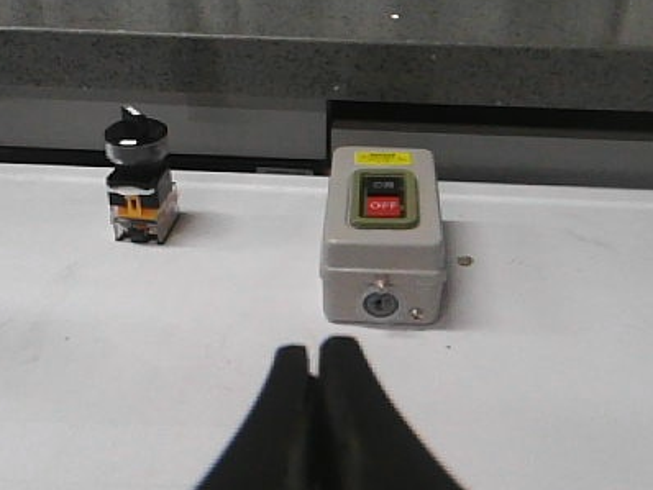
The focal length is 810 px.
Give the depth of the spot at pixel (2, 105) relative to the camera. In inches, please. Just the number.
20.8
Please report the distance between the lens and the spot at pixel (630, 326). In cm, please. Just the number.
40.3
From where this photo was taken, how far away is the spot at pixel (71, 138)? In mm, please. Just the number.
539
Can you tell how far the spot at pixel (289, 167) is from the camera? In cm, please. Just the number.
54.1
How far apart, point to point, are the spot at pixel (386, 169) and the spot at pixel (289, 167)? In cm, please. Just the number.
12.8
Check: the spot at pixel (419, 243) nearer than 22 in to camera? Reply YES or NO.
YES.
